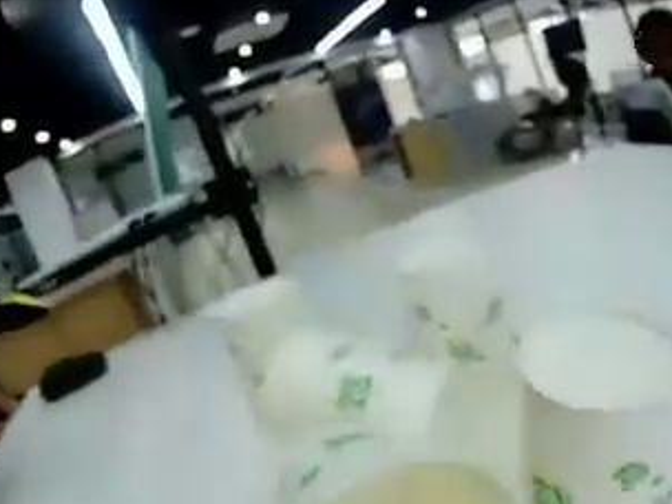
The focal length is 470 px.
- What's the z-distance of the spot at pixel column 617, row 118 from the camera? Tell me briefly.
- The camera is 4.25 m from the spot at pixel column 617, row 118.
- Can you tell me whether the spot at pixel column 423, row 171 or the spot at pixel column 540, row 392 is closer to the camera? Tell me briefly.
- The spot at pixel column 540, row 392, I think.
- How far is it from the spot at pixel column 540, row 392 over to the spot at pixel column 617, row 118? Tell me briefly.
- They're about 5.33 m apart.
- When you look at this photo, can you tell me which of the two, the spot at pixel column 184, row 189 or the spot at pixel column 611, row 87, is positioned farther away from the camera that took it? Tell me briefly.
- The spot at pixel column 611, row 87 sits farther back.
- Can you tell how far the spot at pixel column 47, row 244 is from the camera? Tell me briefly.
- Close to 5.52 m.
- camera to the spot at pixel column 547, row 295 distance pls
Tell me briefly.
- About 0.36 m.
